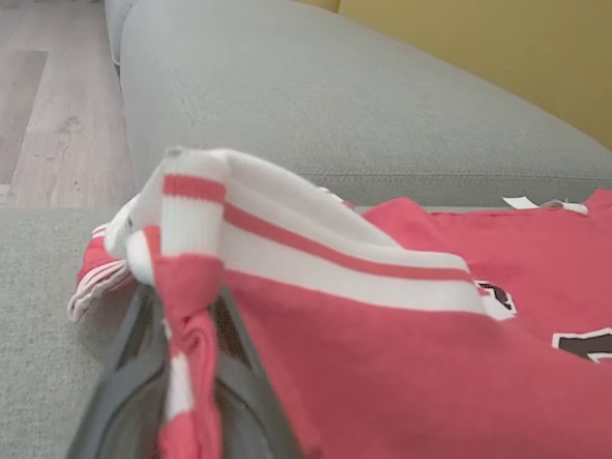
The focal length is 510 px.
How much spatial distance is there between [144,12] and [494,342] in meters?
1.21

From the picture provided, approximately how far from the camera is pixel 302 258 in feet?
0.39

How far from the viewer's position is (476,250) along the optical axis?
313mm

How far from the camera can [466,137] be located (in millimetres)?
614

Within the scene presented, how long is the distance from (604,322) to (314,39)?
741 millimetres

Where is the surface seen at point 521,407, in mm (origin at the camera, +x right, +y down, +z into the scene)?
(53, 45, 139)

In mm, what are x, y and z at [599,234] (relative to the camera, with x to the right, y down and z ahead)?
(186, 4, 378)

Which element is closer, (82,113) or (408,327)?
(408,327)

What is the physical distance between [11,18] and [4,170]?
5.914 ft

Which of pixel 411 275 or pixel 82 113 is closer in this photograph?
pixel 411 275

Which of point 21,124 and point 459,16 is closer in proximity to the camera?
point 459,16

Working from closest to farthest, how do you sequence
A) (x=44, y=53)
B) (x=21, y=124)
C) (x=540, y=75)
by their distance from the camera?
(x=540, y=75), (x=21, y=124), (x=44, y=53)

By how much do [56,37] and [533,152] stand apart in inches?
84.19

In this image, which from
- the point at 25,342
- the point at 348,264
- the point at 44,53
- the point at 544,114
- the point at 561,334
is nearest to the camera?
the point at 348,264

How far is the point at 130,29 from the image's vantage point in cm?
116.2

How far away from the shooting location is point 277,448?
6.7 centimetres

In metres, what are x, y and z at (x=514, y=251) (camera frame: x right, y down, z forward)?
(0.117, 0.013, 0.327)

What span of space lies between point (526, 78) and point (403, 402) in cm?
89.0

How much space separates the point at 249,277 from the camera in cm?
11.0

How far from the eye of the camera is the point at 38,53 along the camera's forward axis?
186.1cm

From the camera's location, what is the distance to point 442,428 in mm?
130

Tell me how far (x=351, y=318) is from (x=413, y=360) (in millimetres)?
19

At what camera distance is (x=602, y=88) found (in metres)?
0.79
